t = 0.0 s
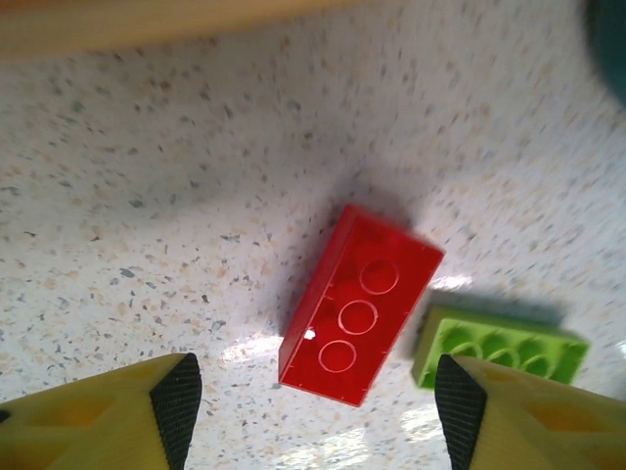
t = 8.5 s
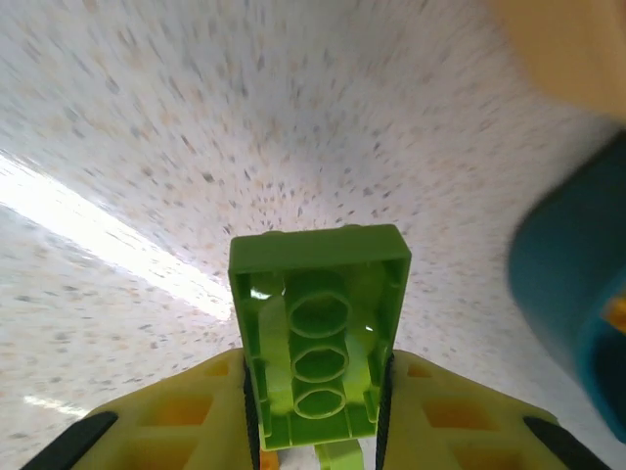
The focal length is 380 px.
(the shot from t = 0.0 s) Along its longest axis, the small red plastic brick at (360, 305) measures 2.6 inches.
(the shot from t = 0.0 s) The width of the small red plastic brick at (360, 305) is 1.4 inches.
